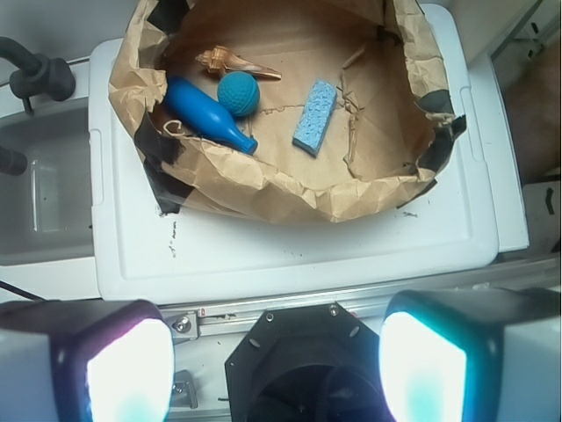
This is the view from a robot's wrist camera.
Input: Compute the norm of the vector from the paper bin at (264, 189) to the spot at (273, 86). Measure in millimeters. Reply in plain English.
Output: Roughly 159 mm.
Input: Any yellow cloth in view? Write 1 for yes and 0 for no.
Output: 0
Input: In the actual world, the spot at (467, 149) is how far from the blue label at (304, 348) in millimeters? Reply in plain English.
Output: No blue label in view, so I can't say.
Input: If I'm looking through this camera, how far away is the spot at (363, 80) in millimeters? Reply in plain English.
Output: 299 mm, roughly.
